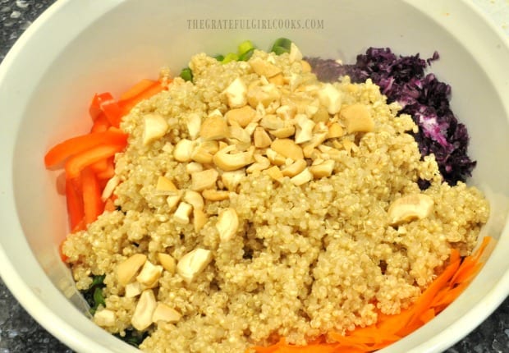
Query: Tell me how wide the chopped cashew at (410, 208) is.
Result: around 1.2 centimeters
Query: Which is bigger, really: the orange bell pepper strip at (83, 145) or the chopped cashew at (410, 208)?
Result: the orange bell pepper strip
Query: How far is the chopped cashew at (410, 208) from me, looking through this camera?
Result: around 42.0 centimeters
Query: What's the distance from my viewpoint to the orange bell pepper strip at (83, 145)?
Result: around 45.0 centimeters
